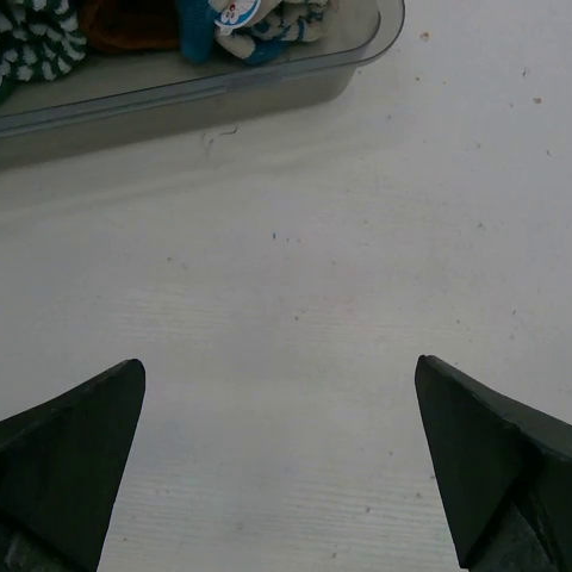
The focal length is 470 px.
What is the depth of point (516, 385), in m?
0.334
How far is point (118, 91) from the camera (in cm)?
35.7
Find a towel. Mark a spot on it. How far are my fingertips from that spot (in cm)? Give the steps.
Where the fingertips would meet: at (281, 366), depth: about 14.8 cm
Towel: at (281, 23), depth: about 34.1 cm
Forward = object depth - fingertip depth = 34.1 - 14.8 = 19.3 cm
Right of the fingertips: about -1.0 cm
Down from the fingertips: about -22.2 cm
Straight-line distance = sqrt(forward^2 + right^2 + down^2) = sqrt(19.3^2 + (-1.0)^2 + (-22.2)^2) = 29.4 cm
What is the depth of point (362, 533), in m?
0.308
